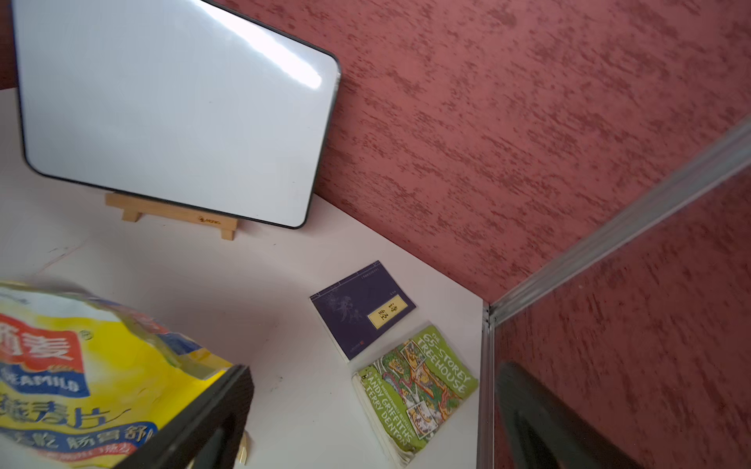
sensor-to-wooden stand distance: 43 cm
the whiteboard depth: 41 cm
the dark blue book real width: 13 cm
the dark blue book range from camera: 53 cm
